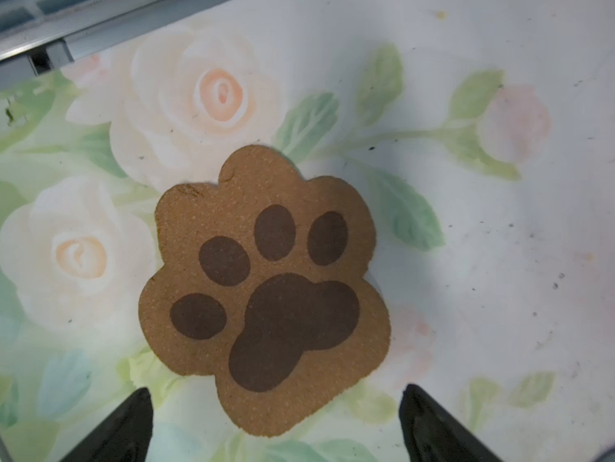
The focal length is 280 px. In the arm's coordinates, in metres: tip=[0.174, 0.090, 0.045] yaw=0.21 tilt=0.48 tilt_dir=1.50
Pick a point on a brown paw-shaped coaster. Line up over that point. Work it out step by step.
Brown paw-shaped coaster: at (262, 310)
Where the gripper would land: (261, 349)
Error right in the picture ≈ 0.001 m
Error up in the picture ≈ 0.017 m
Picture right, in the arm's axes = (cos(yaw), sin(yaw)) = (cos(0.21), sin(0.21)) = (0.978, 0.208)
Picture up, in the arm's axes = (-sin(yaw), cos(yaw)) = (-0.208, 0.978)
Move = error right × picture right + error up × picture up = 0.001 × (0.978, 0.208) + 0.017 × (-0.208, 0.978) = (-0.003, 0.017) m
New position = tip + move = (0.174, 0.090) + (-0.003, 0.017) = (0.171, 0.107) m
Length of the move = √((-0.003)² + 0.017²) = 0.017 m
Already lined up (within 0.02 m)? 0.017 < 0.02, so yes
